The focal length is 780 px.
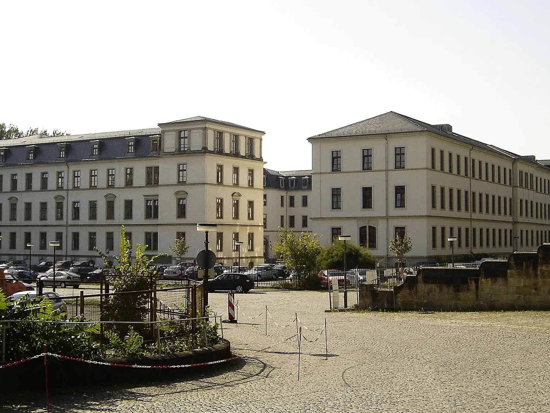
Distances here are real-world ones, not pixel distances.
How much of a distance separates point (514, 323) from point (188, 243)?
49597mm

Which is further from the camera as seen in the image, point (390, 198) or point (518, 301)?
point (390, 198)

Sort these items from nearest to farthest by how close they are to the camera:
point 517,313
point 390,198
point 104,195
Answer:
point 517,313 < point 390,198 < point 104,195

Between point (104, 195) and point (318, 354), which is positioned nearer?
point (318, 354)

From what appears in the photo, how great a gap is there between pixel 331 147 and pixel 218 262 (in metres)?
15.2

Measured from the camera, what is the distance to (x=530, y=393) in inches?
497

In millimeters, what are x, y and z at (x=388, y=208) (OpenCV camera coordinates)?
(9057, 188, 61663)

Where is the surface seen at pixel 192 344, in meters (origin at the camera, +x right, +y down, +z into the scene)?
(-1.66, 2.77, 15.68)

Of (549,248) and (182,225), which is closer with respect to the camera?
(549,248)

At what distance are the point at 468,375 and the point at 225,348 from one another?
4854 millimetres

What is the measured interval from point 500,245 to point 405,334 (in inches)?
2332

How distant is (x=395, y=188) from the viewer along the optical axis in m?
61.8

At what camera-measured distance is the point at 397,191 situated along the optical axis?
61792mm

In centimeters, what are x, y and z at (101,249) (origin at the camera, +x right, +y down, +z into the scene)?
(-1734, 430, 7794)

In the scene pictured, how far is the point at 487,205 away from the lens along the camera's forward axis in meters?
74.4

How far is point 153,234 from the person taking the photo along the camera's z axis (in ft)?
243

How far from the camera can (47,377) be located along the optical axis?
1135 centimetres

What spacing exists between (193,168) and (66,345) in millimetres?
58094

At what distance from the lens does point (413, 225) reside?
199ft

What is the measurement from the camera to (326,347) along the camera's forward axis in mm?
18522

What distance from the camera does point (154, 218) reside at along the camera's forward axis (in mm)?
74159

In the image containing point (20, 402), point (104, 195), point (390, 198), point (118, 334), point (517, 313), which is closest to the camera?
point (20, 402)

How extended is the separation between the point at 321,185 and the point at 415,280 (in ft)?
116
